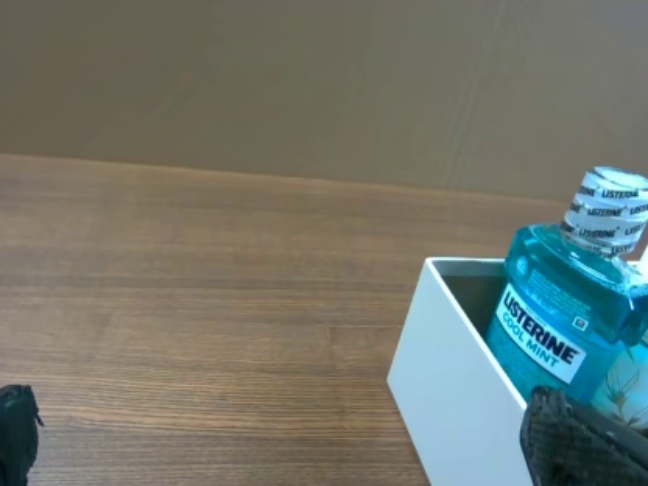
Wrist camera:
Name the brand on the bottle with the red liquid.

The liquid is blue-green; the brand is Listerine.

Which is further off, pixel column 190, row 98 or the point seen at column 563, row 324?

pixel column 190, row 98

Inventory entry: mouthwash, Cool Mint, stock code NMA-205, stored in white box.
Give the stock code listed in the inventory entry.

NMA-205

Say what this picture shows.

A bottle of blue-green Listerine mouthwash stands in a white box on a wooden surface, with dark gripper fingers at the edges of the view.

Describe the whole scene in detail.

A white open-topped box sits on a brown wood-grain surface at the right, holding a Listerine Cool Mint mouthwash bottle and other partly visible items. Dark gripper fingers show at the lower left and lower right edges. A plain brownish-grey surface fills the background, and the left side of the wooden surface is mostly empty.

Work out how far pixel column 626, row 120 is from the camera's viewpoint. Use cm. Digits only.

62.9

